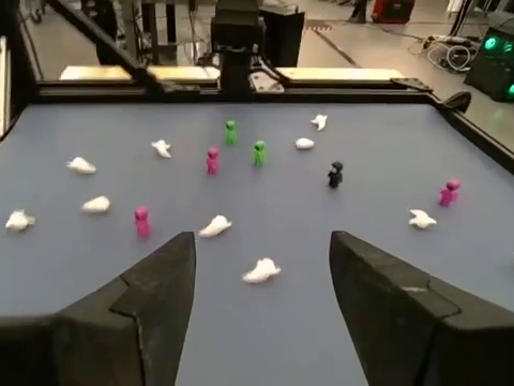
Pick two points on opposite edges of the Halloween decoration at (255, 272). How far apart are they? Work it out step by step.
True span ~ 3.3 cm
Opposite edges: (243, 280), (274, 263)
Span in pixels = sqrt((274 - 243)**2 + (280 - 263)**2) = 35 px
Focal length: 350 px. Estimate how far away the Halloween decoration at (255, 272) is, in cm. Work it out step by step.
Depth = focal length * true span / span in pixels = 350 * 3.3 / 35 = 33.0 cm
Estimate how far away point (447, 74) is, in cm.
309.6
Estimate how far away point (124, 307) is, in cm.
6.1
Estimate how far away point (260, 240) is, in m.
0.36
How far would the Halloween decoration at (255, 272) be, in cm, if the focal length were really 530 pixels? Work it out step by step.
Depth = focal length * true span / span in pixels = 530 * 3.3 / 35 = 50.0 cm
